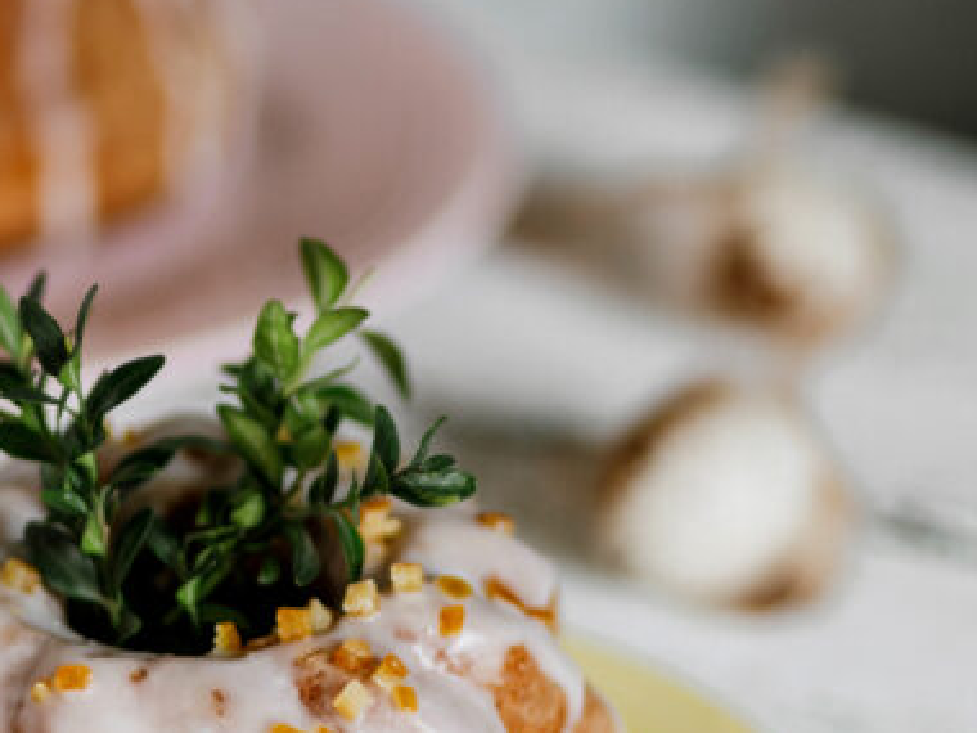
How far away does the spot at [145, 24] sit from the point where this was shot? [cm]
about 104.7 centimetres

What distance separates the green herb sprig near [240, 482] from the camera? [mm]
about 701 millimetres

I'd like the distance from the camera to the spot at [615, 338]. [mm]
about 1032 millimetres

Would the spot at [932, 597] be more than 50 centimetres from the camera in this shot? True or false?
true

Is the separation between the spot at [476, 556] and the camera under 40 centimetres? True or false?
false

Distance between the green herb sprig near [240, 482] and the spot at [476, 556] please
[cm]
about 4.3 centimetres

